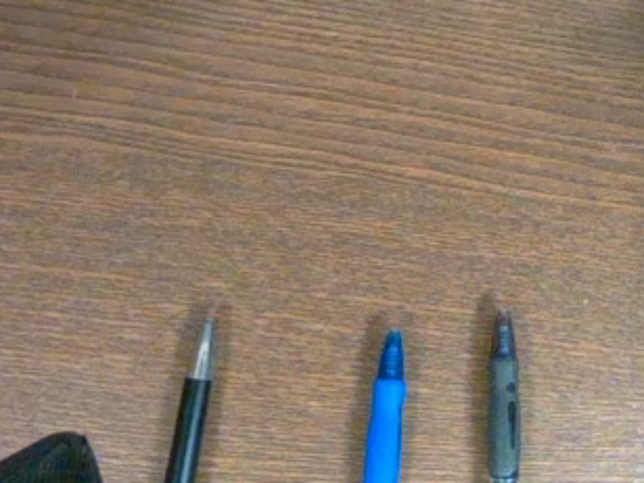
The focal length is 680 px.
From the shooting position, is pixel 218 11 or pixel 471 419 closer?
pixel 471 419

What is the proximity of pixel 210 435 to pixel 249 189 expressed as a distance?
87 millimetres

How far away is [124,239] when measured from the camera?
9.96 inches

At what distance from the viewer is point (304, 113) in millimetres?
256

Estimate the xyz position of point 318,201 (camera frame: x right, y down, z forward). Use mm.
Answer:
(0, -15, 252)

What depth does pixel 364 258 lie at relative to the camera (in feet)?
0.815

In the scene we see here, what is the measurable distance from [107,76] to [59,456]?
0.193m

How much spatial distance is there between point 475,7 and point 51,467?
22.6 cm

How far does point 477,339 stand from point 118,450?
0.423 feet

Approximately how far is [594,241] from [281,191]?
11.9 cm

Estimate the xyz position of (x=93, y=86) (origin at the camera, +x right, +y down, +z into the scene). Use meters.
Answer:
(-0.081, -0.056, 0.260)

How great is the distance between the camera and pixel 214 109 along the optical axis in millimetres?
257

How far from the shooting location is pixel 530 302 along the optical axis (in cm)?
24.4

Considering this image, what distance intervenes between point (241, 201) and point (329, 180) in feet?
0.106

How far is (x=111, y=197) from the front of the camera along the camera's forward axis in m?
0.255

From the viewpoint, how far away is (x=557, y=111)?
25.2 cm

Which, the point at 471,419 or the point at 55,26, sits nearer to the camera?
the point at 471,419

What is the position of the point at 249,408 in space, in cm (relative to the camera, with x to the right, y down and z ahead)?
(-2.4, 5.8, 24.4)

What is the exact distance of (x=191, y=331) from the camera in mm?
248

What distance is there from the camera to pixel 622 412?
0.238 meters
